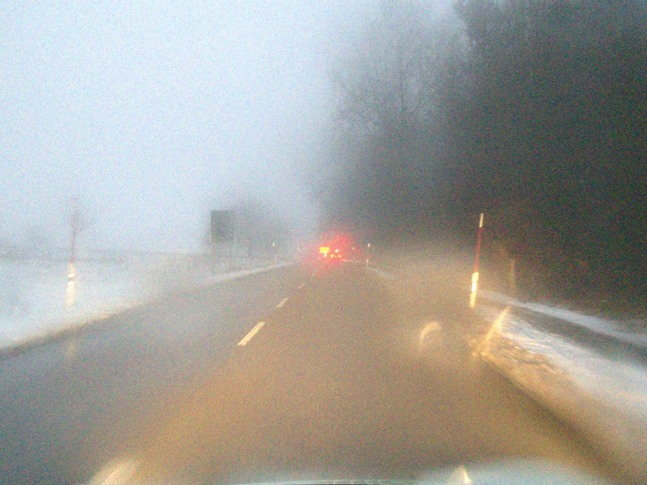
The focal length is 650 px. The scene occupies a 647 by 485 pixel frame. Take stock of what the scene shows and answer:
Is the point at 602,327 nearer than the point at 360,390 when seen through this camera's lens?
No

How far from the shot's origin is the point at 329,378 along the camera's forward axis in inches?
296

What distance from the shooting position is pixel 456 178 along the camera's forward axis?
28249 mm

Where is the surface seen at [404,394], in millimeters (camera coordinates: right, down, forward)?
(853, 1513, 6830)

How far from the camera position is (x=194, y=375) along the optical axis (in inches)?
295

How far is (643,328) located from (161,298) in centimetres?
1208

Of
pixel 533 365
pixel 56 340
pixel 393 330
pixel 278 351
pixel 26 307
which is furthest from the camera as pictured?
pixel 26 307

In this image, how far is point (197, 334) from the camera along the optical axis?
11027 mm

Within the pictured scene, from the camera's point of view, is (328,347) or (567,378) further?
(328,347)

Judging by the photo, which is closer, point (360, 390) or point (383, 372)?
point (360, 390)

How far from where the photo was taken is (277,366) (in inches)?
322

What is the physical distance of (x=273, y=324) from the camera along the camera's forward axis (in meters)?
12.3

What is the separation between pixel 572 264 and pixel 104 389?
25.2 metres

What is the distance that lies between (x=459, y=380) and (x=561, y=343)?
411 cm

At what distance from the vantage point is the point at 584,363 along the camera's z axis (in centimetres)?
833

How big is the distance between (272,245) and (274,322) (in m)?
51.2

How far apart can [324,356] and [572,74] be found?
727 centimetres

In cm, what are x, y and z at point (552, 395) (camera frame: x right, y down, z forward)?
(235, 149, 666)

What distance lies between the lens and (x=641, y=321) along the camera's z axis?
52.4 ft

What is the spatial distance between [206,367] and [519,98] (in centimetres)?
2257

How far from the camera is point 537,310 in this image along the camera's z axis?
17.5 metres

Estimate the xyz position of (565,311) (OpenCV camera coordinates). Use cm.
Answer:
(651, 177, 1751)

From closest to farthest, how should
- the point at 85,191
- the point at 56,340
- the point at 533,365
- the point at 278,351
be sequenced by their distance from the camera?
1. the point at 533,365
2. the point at 278,351
3. the point at 56,340
4. the point at 85,191
